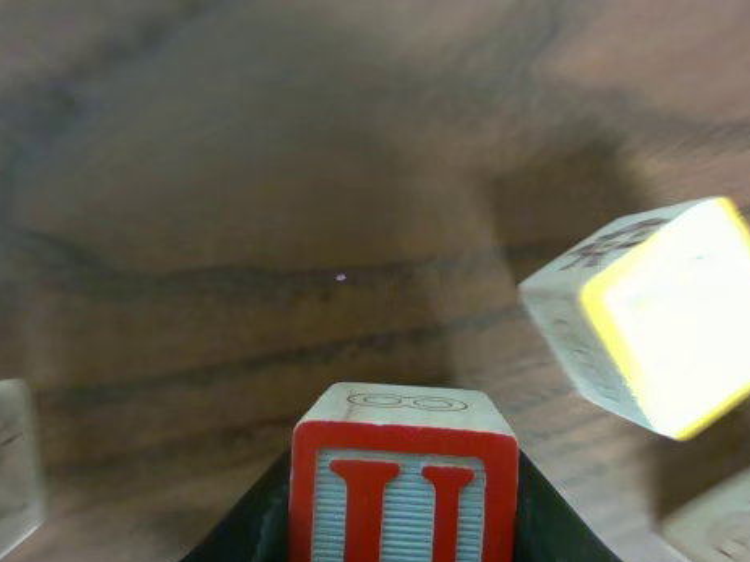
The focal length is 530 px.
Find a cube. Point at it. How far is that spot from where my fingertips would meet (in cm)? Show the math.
Where the fingertips would meet: at (384, 478), depth ≈ 9.5 cm
Cube: at (405, 451), depth ≈ 7.1 cm
Ahead = object depth - fingertip depth = 7.1 - 9.5 = -2.4 cm
Right of the fingertips ≈ 0.3 cm
Down from the fingertips ≈ -1.2 cm
Total distance = √(ahead² + right² + down²) = √((-2.4)² + 0.3² + (-1.2)²) = 2.7 cm
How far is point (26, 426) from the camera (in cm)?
10.1
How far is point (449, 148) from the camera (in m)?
0.11
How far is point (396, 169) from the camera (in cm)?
11.3
